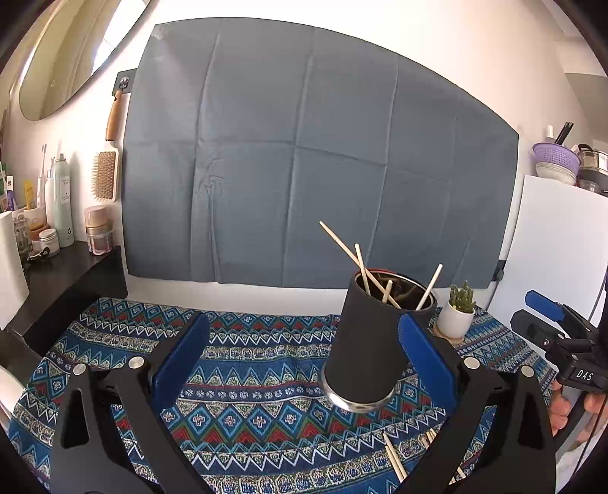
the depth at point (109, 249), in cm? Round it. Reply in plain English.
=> That's 39 centimetres.
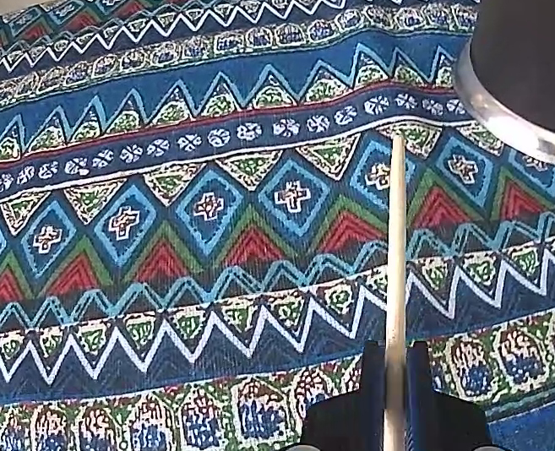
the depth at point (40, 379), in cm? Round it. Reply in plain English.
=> That's 17 centimetres.
